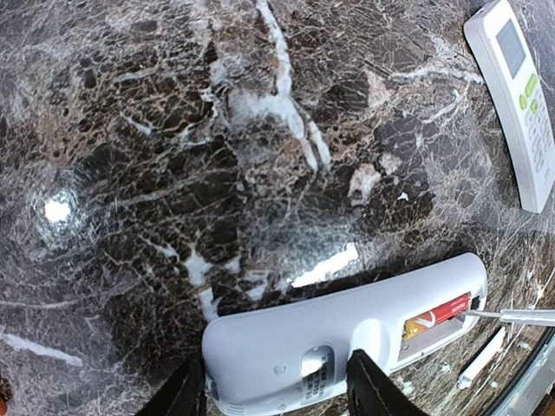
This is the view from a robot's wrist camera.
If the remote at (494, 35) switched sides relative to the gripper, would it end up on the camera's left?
Yes.
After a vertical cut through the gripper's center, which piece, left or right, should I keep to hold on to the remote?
Right.
